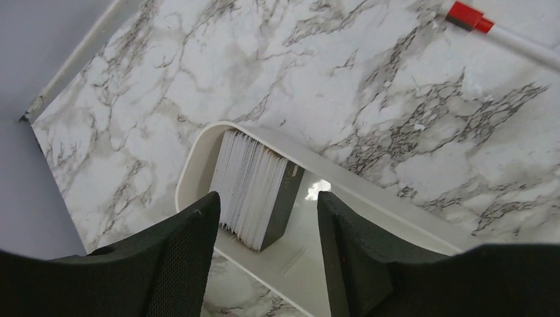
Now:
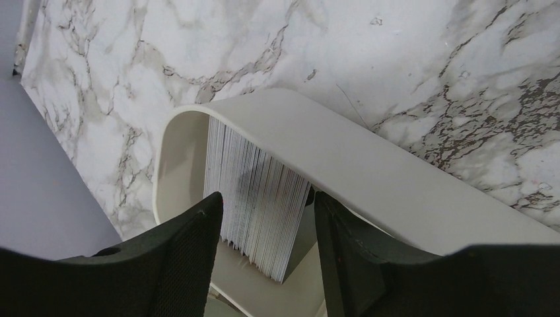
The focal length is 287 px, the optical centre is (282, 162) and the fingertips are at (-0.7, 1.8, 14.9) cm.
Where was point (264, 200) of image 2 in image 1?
[253, 186]
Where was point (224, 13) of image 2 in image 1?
[230, 85]
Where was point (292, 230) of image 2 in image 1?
[270, 209]
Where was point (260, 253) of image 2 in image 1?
[245, 231]
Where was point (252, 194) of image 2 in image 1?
[245, 183]
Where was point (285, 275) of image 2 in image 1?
[263, 245]
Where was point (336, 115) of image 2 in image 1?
[297, 143]
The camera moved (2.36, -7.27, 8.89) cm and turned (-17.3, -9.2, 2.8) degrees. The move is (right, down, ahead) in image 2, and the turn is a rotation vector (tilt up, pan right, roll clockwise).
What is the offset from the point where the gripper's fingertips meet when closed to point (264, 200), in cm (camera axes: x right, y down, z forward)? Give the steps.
In image 1: (253, 186)
Lens distortion: small
Without the rotation = (253, 186) rotated by (17.3, 9.2, -2.8) degrees = (298, 98)
Shift in y = 98 − 200 = -102 px
Pixels from centre = 98 − 162 = -64 px
Depth = (focal length × move down − pixels from centre × move ahead) / shift = (287 × (-7.27) − (-64) × 8.89) / (-102) = (-2086.49 − (-568.96)) / (-102) = -1517.53 / (-102) = 14.9 cm
Right of the camera = (x − centre x) × depth / focal length = (264 − 282) × 14.9 / 287 = -0.9 cm
Down from the camera = (y − centre y) × depth / focal length = (200 − 162) × 14.9 / 287 = 2.0 cm
Offset = (right, down, depth) − fingertips = (-0.9, 2.0, 14.9) − (-0.7, 1.8, 14.9) = (-0.2, 0.2, 0.0) cm
Between the fingers? yes
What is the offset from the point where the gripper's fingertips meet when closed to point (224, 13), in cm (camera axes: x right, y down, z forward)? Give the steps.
In image 1: (230, 85)
Lens distortion: small
Without the rotation = (230, 85) rotated by (17.3, 9.2, -2.8) degrees = (267, -15)
Shift in x = 267 − 224 = 43 px
Pixels from centre = 267 − 282 = -15 px
Depth = (focal length × move right − pixels from centre × move ahead) / shift = (287 × 2.36 − (-15) × 8.89) / 43 = (677.32 − (-133.35)) / 43 = 810.67 / 43 = 18.9 cm
Right of the camera = (x − centre x) × depth / focal length = (224 − 282) × 18.9 / 287 = -3.8 cm
Down from the camera = (y − centre y) × depth / focal length = (13 − 162) × 18.9 / 287 = -9.8 cm
Offset = (right, down, depth) − fingertips = (-3.8, -9.8, 18.9) − (-0.7, 1.8, 14.9) = (-3.1, -11.6, 4.0) cm
Between the fingers? no
